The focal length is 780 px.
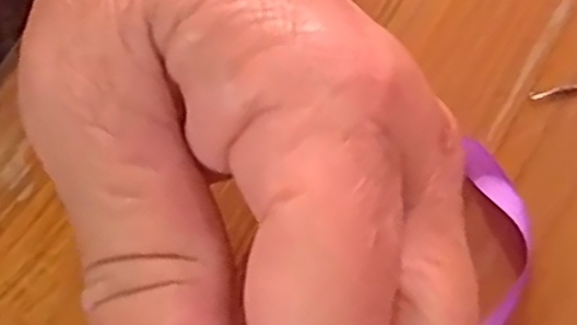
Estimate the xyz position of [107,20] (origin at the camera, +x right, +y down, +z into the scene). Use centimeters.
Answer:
(-2.7, -2.2, 12.5)

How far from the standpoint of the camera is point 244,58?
0.117 meters

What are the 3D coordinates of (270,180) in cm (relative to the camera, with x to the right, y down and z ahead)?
(-0.2, 0.2, 11.3)

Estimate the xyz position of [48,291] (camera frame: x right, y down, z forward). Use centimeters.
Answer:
(-6.3, 3.4, 22.8)

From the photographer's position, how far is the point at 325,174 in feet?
0.364

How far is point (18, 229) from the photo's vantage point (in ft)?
0.773

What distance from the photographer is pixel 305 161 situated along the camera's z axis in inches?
4.37

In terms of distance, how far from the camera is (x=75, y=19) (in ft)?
0.421

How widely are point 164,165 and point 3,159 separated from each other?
0.130m

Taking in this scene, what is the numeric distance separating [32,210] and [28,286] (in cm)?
2.1

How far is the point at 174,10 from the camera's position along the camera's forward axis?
4.79 inches

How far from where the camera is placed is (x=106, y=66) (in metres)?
0.125

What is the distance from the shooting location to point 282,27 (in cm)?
11.7

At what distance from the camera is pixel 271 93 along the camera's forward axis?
115 mm

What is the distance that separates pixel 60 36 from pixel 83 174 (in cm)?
2.2
